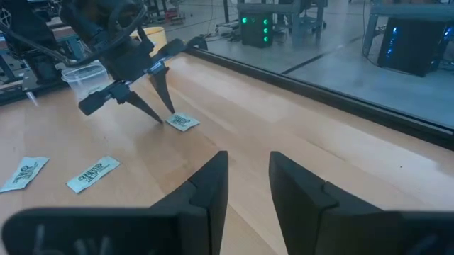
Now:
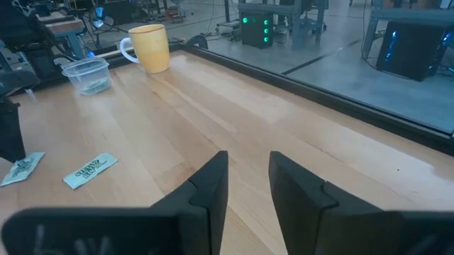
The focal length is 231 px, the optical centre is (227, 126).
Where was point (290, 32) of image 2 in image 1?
[290, 31]
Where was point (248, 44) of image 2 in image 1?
[248, 44]
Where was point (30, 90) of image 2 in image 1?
[31, 95]
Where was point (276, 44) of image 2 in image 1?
[276, 43]
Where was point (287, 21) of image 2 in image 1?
[287, 20]
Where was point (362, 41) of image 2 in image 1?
[362, 38]
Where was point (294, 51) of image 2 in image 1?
[294, 50]
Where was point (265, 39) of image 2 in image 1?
[265, 38]
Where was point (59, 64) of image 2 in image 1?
[60, 69]
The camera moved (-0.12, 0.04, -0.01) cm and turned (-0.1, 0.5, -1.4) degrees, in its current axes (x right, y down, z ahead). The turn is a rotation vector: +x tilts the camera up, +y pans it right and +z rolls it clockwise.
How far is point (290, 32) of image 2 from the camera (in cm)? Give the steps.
Same point in image 1: (290, 31)
Lens distortion: small
With the camera's turn undone = (290, 31) rotated by (0.1, -0.5, 1.4) degrees = (290, 32)
Shift in x = 290 - 290 = 0 px, too small to triangulate
Depth by eye ≈ 337.7 cm
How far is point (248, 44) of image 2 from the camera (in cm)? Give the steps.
Same point in image 1: (248, 44)
Lens distortion: small
With the camera's turn undone = (248, 44) rotated by (0.1, -0.5, 1.4) degrees = (248, 44)
Shift in x = 248 - 248 = 0 px, too small to triangulate
Depth by eye ≈ 356.6 cm
